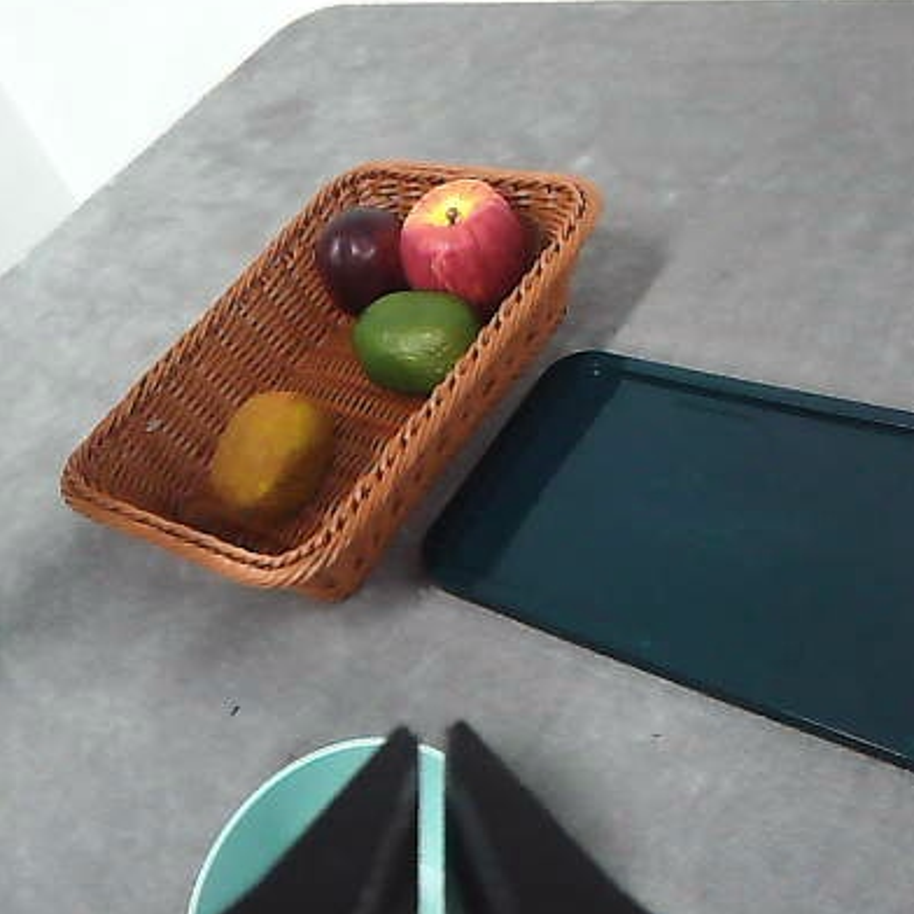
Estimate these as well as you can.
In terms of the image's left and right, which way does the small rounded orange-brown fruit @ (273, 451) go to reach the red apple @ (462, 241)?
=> right
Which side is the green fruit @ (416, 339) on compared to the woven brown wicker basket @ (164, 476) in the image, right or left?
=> right
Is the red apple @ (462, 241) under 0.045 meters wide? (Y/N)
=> N
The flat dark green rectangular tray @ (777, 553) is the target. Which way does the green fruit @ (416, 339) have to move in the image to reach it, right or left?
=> right
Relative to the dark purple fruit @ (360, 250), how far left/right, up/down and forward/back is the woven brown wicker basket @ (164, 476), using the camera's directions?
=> 0.110 meters left, 0.128 meters down and 0.004 meters back
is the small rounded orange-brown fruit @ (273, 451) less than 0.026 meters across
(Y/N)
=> N
